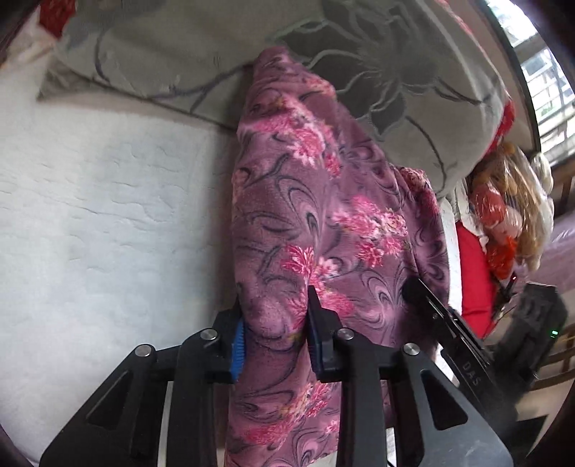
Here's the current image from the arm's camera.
Which of the spot at 173,277 and the spot at 433,123 is at the front, depth-wise?
=> The spot at 173,277.
Which of the spot at 255,343 and the spot at 307,194 is at the front, depth-wise?
=> The spot at 255,343.
Quick sanity check: the spot at 250,371 more than 6.1 in out from the camera?
=> No.
Report the depth value at the spot at 271,324.
=> Around 3.3 in.
Checking: how far is the spot at 271,324 from the spot at 250,371?
=> Around 1.0 in.
Looking at this photo, what's the depth of the spot at 300,329?
=> Around 3.6 in.
If you stretched a string from the spot at 433,123 straight to the spot at 173,277, how long would it be?
=> Around 9.6 in.
